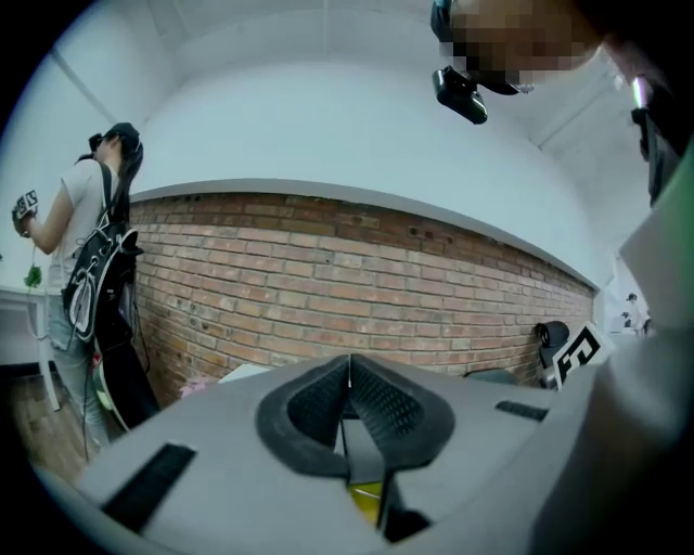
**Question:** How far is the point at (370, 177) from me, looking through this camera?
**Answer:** Around 520 millimetres

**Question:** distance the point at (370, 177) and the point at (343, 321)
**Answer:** Around 523 millimetres

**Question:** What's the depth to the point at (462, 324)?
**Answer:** Around 614 millimetres

